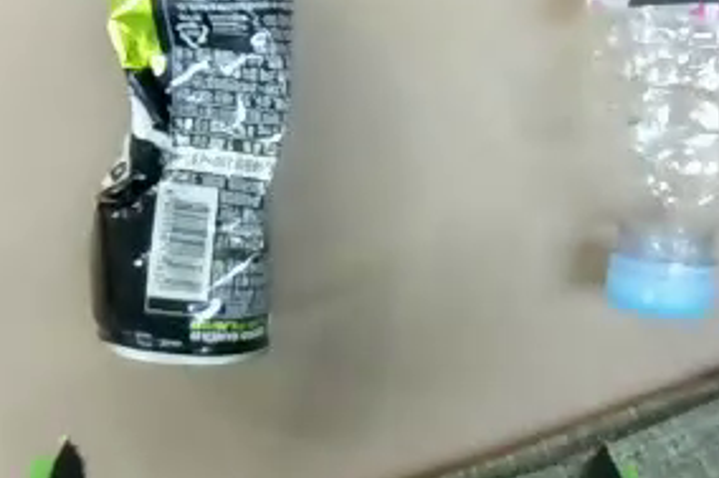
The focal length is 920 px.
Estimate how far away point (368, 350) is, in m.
0.287
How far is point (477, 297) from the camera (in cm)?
28.1
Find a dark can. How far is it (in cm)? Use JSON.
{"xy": [191, 155], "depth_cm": 23.8}
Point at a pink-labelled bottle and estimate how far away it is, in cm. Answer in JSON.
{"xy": [684, 16], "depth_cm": 21.4}
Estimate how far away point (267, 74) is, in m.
0.236
